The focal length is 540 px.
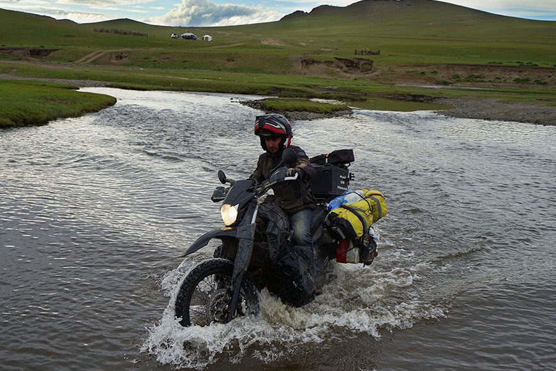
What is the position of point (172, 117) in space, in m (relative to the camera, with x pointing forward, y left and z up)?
(31.25, 6.15, 3.93)

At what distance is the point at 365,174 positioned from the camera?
59.9ft

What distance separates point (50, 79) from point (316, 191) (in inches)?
2046

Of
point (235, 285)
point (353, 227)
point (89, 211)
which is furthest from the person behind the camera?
point (89, 211)

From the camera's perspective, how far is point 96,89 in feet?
161

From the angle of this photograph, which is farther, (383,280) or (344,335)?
(383,280)

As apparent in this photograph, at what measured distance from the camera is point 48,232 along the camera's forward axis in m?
10.5

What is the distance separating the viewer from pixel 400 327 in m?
7.62

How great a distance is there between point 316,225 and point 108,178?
30.8 feet

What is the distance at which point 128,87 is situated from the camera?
53226 millimetres

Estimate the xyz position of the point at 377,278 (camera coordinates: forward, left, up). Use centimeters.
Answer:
(942, -173, -162)

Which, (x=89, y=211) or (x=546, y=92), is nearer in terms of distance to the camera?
(x=89, y=211)

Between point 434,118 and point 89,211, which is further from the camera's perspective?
point 434,118

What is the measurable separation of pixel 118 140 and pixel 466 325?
17.5 meters

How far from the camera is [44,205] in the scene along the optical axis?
12.2 metres

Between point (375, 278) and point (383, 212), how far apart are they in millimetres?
1353

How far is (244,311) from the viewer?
22.7ft

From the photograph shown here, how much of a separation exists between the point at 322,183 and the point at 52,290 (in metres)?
4.40

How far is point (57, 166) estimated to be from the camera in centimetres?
1650

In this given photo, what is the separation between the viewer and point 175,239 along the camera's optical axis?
1065 cm

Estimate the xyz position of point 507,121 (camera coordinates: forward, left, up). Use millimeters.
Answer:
(38592, -16150, 4483)

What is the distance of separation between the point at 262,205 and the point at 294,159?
79 cm

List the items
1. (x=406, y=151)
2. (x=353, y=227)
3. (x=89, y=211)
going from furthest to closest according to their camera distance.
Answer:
(x=406, y=151)
(x=89, y=211)
(x=353, y=227)
